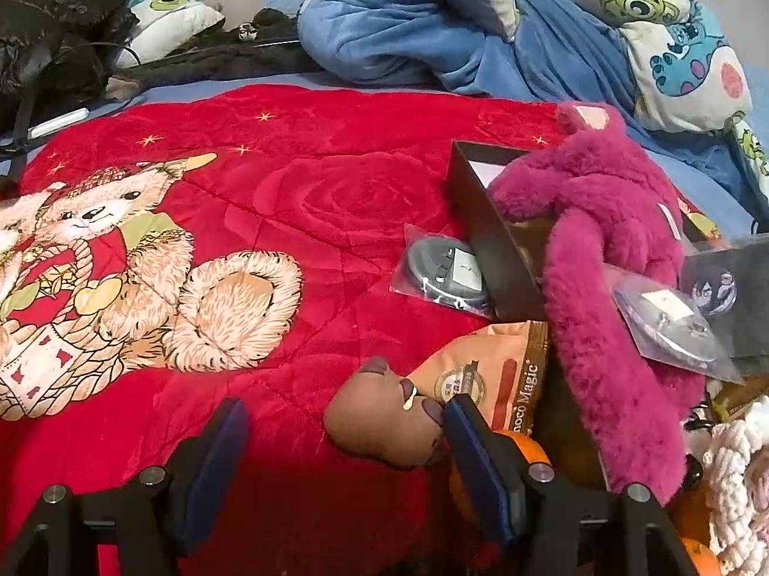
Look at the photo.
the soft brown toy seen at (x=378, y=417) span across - 40 mm
